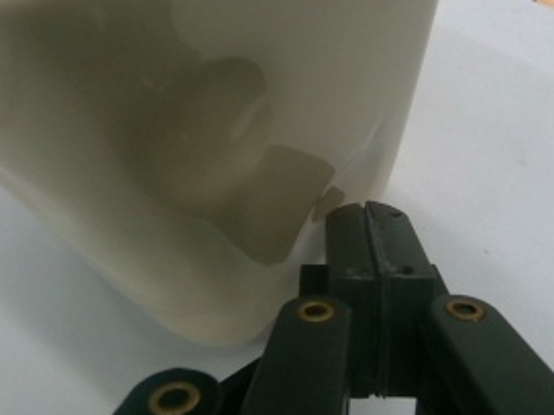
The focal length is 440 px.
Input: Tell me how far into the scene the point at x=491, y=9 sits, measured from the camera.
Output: 18.4 centimetres.
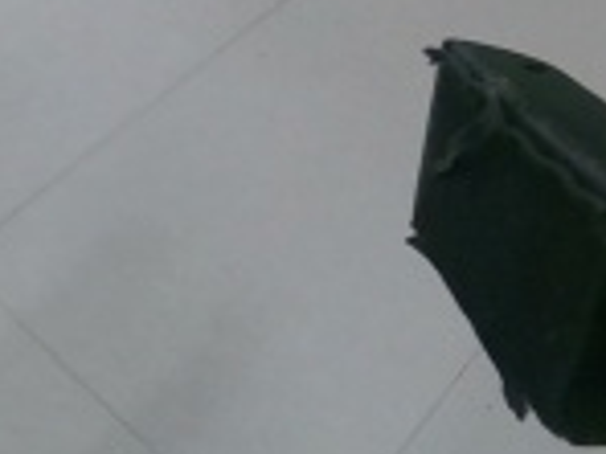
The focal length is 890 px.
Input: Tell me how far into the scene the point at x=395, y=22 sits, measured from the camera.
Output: 24.4 centimetres.
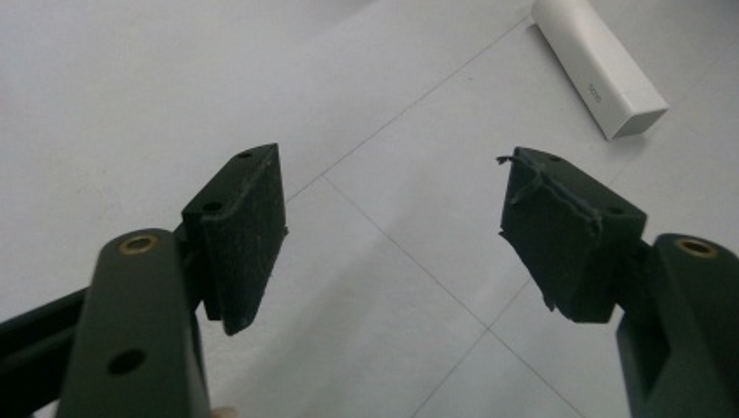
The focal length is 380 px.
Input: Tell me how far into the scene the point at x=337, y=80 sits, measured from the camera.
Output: 19.4 centimetres.
